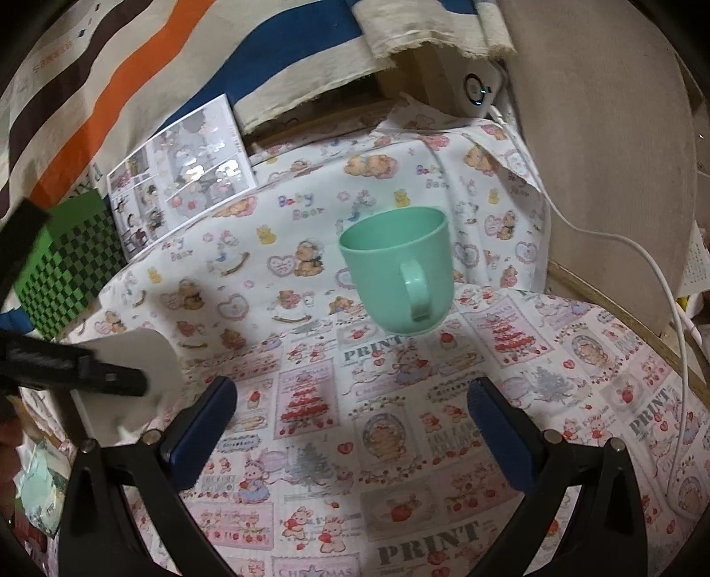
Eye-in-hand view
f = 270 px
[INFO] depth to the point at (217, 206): 29.6 cm.
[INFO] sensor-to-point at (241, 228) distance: 22.5 cm.
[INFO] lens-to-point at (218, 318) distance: 27.1 cm.
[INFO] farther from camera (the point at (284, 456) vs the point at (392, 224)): The point at (392, 224).
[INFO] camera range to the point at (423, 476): 12.8 cm.
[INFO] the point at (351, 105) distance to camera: 31.6 cm.
